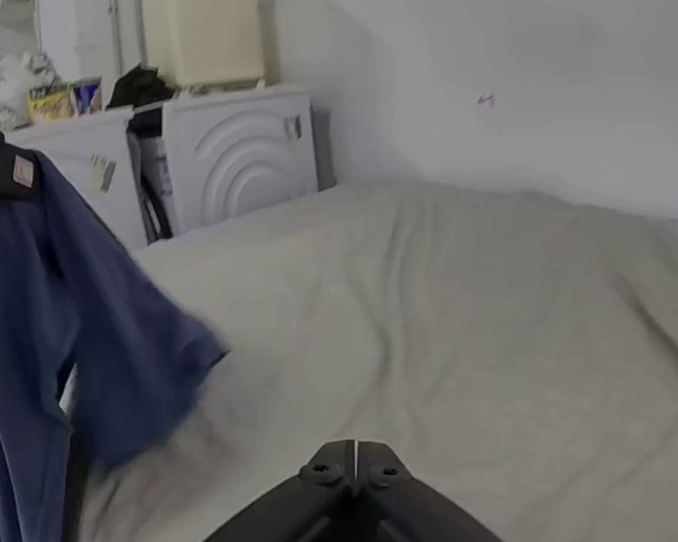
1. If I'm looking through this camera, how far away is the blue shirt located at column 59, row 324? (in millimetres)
roughly 288 millimetres
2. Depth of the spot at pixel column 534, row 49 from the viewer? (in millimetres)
roughly 998 millimetres
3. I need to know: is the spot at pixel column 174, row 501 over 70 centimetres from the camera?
no
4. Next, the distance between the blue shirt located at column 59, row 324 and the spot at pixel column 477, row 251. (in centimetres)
roughly 63.7 centimetres
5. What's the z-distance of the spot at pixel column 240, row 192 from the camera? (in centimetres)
roughly 130.4 centimetres
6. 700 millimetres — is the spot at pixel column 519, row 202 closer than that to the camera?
no
